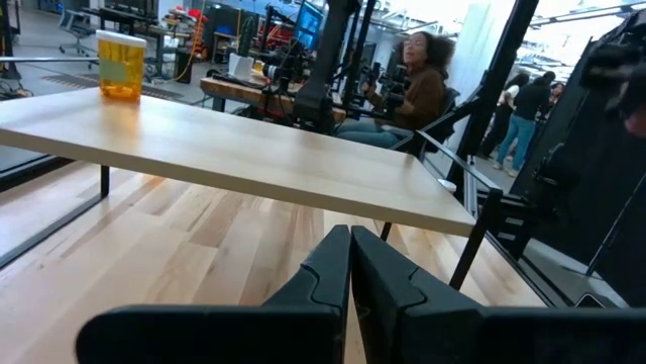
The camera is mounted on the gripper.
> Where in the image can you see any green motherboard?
I can't see the green motherboard here.
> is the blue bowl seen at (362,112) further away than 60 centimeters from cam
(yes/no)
I don't see any blue bowl in this image.
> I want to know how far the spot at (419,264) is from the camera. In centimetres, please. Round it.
46 centimeters
